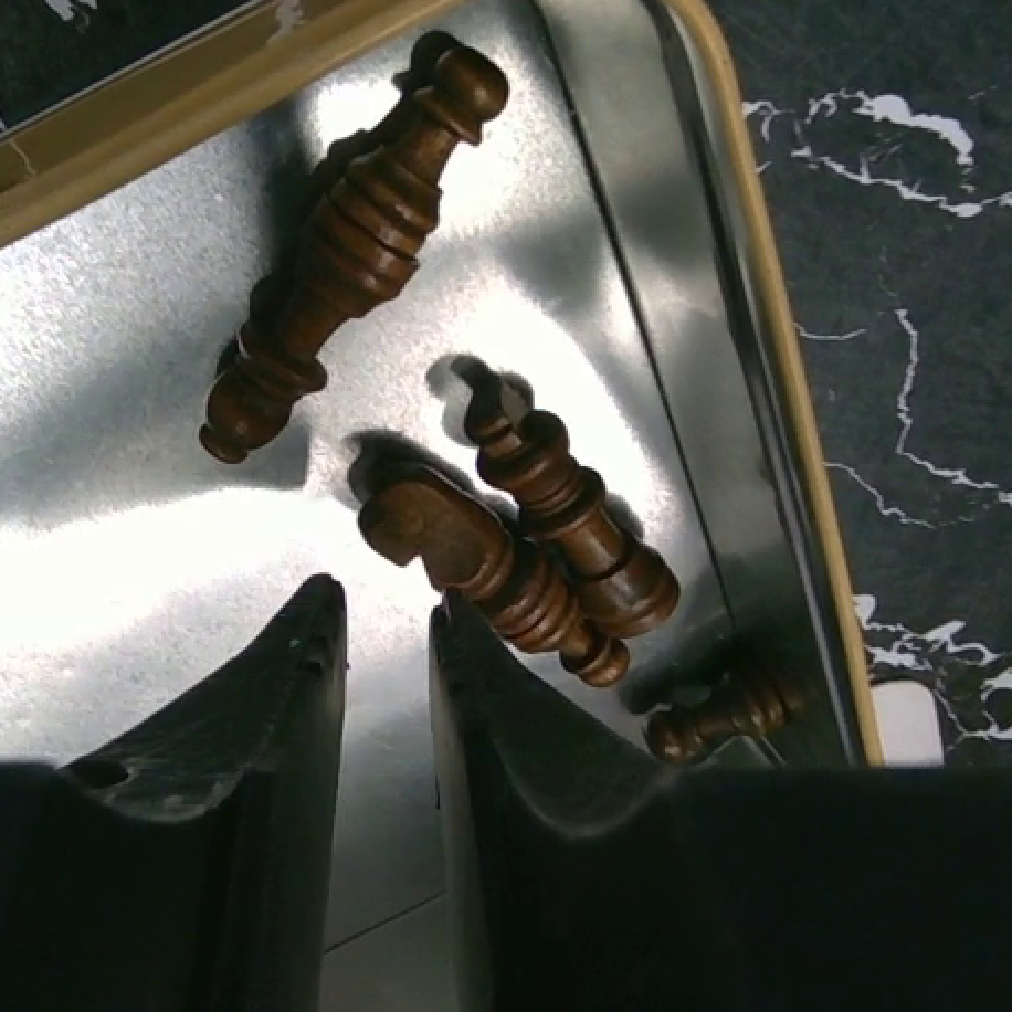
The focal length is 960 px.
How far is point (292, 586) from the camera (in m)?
0.18
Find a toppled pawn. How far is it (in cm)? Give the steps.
Pixel: (624, 580)
Edge pixels: (477, 389), (654, 629)
Apparent size = sqrt((654 - 477)^2 + (629 - 389)^2) = 298 px
Physical size ≈ 5.5 cm
Distance = focal length * physical size / apparent size = 960 * 5.5 / 298 = 17.7 cm
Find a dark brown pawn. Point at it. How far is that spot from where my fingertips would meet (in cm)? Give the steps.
Where the fingertips would meet: at (380, 605), depth ≈ 14.9 cm
Dark brown pawn: at (376, 211), depth ≈ 13.0 cm
Forward = object depth - fingertip depth = 13.0 - 14.9 = -1.9 cm
Right of the fingertips ≈ 0.0 cm
Down from the fingertips ≈ -5.6 cm
Straight-line distance = sqrt(forward^2 + right^2 + down^2) = sqrt((-1.9)^2 + 0.0^2 + (-5.6)^2) = 5.9 cm
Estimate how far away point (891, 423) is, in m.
0.19
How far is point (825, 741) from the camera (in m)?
0.17
